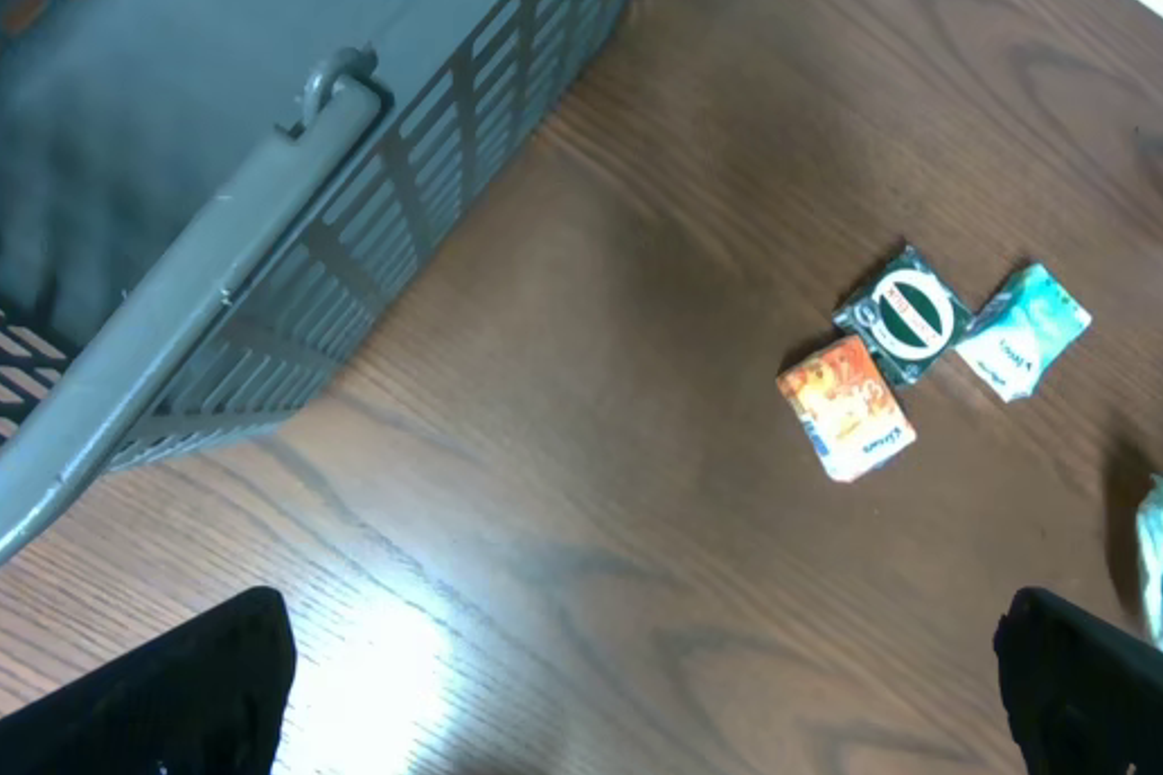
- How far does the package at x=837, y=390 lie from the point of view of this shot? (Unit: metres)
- 0.428 metres
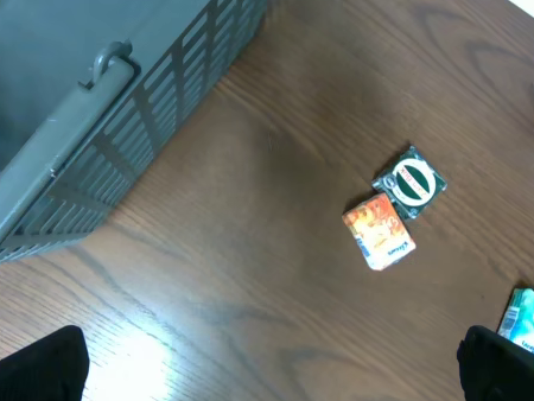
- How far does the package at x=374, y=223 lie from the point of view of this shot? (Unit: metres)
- 0.428 metres
